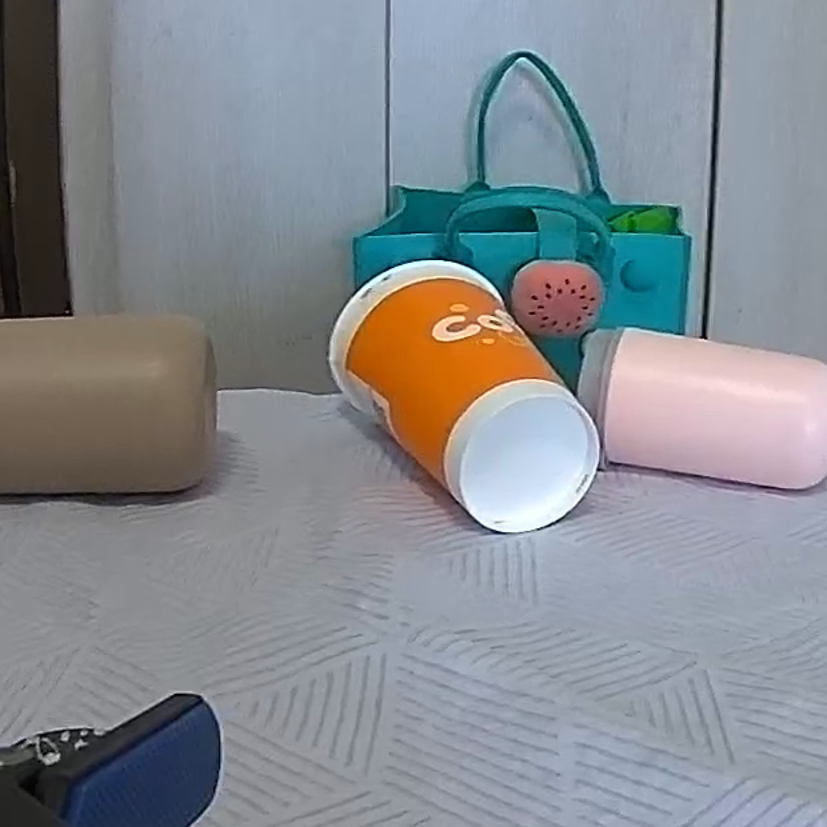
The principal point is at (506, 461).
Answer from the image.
<question>With the camera at the origin and axes x right, y down, z forward, what are the coordinates of the pink tumbler in cm?</question>
<answer>(6.5, -3.1, 41.9)</answer>
<question>With the camera at the origin and axes x right, y down, z forward, what are the coordinates of the orange cup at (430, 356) in cm?</question>
<answer>(-4.0, -4.8, 39.7)</answer>
